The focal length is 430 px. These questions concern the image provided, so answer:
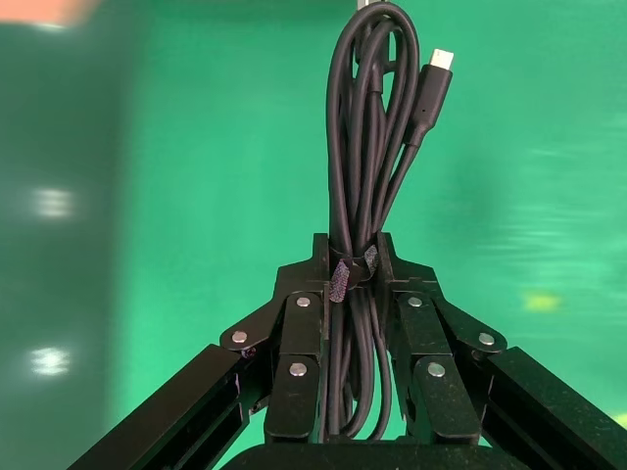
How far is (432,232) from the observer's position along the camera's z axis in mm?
298

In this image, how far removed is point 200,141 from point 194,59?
6.6 centimetres

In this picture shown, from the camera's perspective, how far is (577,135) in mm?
250

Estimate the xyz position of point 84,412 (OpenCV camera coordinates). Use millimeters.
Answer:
(-244, 190, 459)

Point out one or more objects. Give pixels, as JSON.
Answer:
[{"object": "data cable", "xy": [368, 137]}]

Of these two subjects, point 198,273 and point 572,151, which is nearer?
point 572,151

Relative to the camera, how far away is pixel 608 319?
260mm

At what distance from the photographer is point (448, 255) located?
0.971 feet

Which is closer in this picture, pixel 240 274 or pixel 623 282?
pixel 623 282

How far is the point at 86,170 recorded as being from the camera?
408 millimetres

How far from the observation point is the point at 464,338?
0.11 meters

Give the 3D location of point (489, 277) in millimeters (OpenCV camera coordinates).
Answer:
(121, 29, 287)

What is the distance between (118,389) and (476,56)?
0.44 meters

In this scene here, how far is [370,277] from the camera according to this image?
0.15m

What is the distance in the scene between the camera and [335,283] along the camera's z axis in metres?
0.15

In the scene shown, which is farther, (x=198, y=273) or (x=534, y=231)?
(x=198, y=273)

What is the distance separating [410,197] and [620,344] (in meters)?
0.16

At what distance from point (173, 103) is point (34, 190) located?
7.28 inches
